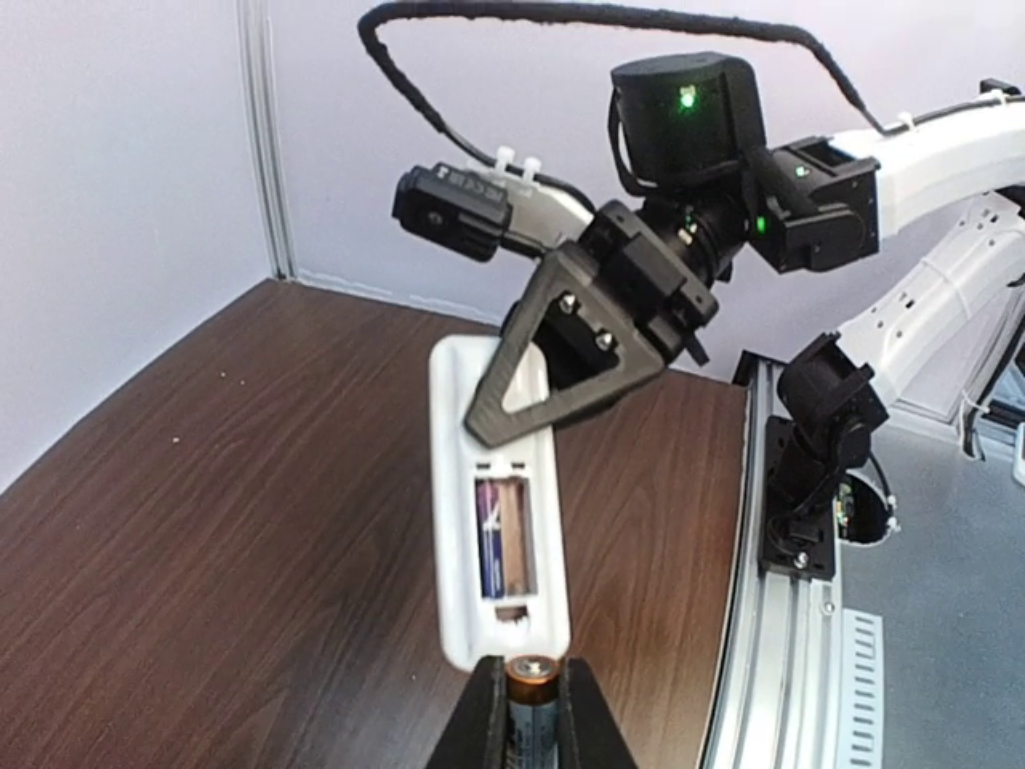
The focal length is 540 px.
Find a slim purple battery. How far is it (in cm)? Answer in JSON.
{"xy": [489, 511], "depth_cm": 19.6}
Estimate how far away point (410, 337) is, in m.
0.64
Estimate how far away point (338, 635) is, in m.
0.34
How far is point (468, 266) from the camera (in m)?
0.70
